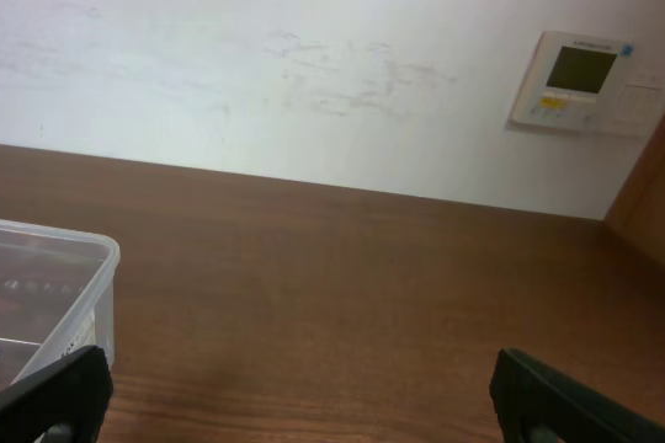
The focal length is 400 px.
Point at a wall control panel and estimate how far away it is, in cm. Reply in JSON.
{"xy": [580, 81], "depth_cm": 55.5}
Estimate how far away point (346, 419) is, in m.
0.280
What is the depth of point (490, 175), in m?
0.630
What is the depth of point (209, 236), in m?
0.458
